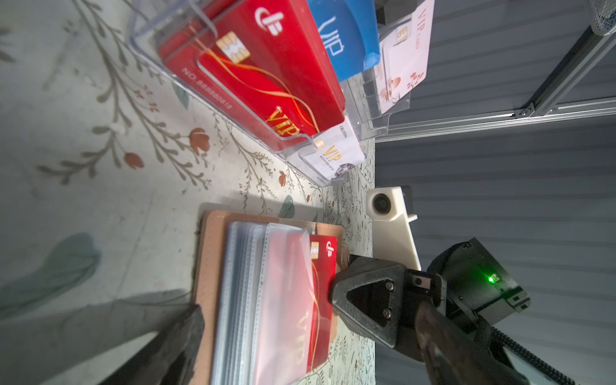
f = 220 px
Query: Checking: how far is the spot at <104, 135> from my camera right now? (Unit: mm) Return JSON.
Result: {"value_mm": 71}
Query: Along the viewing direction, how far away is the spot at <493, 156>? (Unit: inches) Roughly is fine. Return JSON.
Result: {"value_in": 26}
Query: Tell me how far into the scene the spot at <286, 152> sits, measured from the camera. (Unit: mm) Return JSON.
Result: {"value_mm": 165}
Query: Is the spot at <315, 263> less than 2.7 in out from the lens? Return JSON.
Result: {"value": false}
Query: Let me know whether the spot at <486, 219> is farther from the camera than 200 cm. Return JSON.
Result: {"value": false}
